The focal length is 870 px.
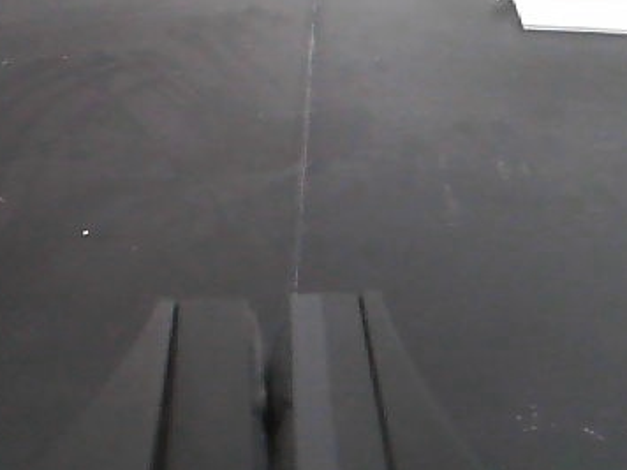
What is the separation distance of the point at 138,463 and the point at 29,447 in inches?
9.02

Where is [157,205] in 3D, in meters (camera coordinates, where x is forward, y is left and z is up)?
(0.398, 0.072, 0.014)

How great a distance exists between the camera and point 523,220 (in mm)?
405

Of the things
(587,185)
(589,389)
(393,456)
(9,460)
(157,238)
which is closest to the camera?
(393,456)

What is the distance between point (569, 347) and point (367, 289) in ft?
0.261

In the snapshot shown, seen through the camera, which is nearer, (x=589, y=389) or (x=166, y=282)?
(x=589, y=389)

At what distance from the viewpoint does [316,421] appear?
0.089 metres

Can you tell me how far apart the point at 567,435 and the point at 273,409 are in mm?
238

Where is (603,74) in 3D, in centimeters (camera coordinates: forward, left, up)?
(52.3, -17.3, 9.6)

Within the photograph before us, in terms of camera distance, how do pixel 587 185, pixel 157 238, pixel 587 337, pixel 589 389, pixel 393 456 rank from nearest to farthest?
pixel 393 456 → pixel 589 389 → pixel 587 337 → pixel 157 238 → pixel 587 185

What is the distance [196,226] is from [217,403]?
301 millimetres

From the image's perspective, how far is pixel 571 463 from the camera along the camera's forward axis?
300 millimetres

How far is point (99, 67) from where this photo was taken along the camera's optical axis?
502 millimetres

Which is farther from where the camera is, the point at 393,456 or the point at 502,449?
the point at 502,449

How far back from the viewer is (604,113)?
48.8 cm

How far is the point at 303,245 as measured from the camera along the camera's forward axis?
0.382 m

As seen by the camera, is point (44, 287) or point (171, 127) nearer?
point (44, 287)

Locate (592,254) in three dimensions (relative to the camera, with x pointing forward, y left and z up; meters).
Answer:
(0.388, -0.121, -0.008)

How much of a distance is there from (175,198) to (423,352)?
0.140 meters

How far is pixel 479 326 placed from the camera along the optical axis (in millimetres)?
349

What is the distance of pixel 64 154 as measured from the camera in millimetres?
427

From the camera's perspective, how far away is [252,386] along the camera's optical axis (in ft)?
0.306

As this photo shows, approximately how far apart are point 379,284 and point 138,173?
0.440ft
